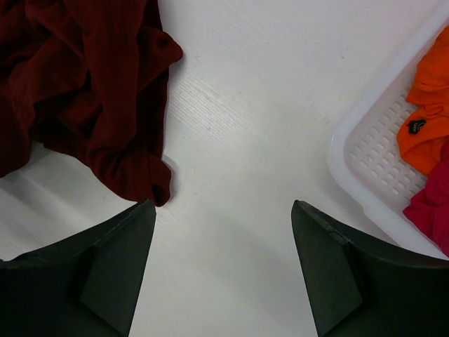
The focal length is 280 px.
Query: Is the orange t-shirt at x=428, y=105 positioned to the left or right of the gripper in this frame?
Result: right
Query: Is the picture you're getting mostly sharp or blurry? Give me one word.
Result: Sharp
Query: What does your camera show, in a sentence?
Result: My open gripper is over a white surface with a dark red cloth on one side and a white basket of brightly coloured fabric on the other.
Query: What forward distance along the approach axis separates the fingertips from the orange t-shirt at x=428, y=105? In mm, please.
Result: approximately 160 mm
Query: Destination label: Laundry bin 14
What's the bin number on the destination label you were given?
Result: The label says bin 14.
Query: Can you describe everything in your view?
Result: A crumpled dark red cloth lies on a plain white surface at the upper left. On the right, partly out of view, is a white plastic basket holding orange and bright pink fabric. The two dark fingers of my gripper reach in from the bottom corners.
